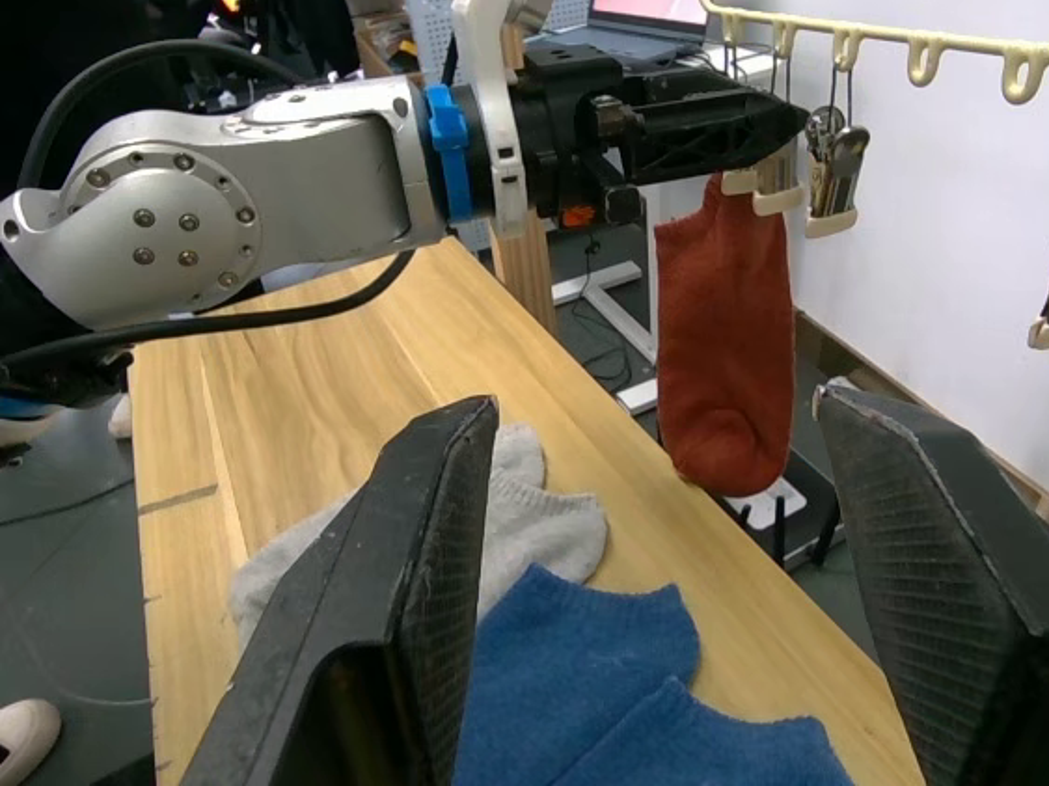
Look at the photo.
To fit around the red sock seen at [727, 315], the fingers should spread 0.067 meters.
